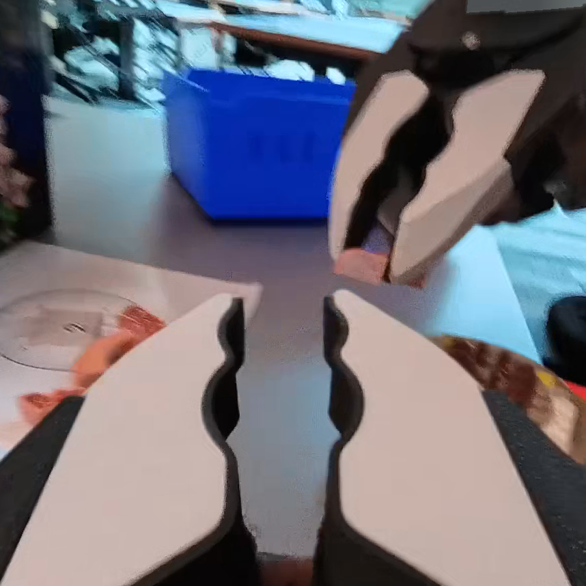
sensor-to-spot at pixel (117, 217) distance ... 47.2 cm
Euclidean the spot at pixel (492, 455)–the spot at pixel (472, 39) ... 19.7 cm
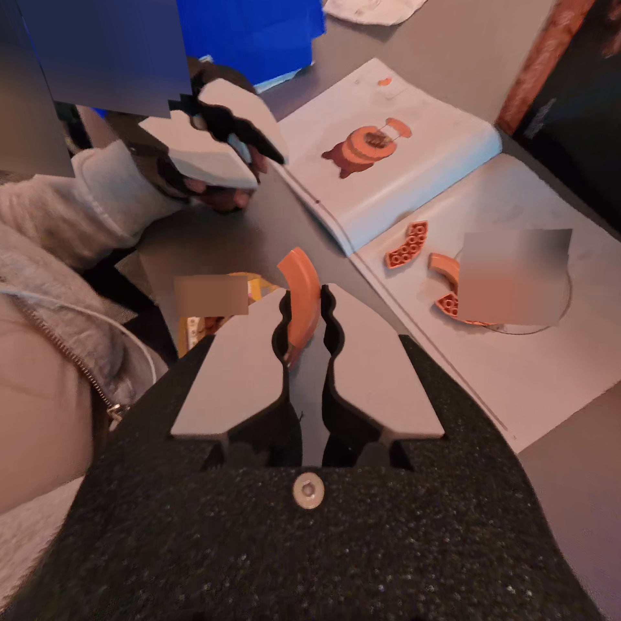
sensor-to-spot at pixel (201, 570) distance ... 4.0 cm
Euclidean the spot at pixel (19, 556)–the spot at pixel (377, 128) ... 40.4 cm
